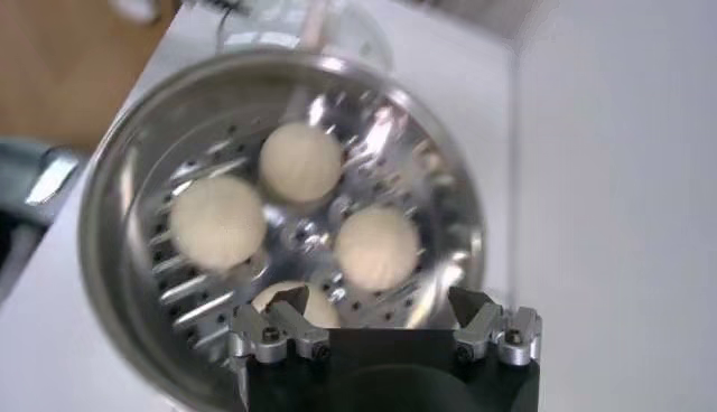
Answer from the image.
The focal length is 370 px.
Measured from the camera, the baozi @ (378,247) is thirty-one centimetres away.
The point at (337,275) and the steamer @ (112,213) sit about eighteen centimetres from each other.
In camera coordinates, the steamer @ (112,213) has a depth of twenty-seven centimetres.
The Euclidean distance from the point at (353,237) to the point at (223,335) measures thirteen centimetres.
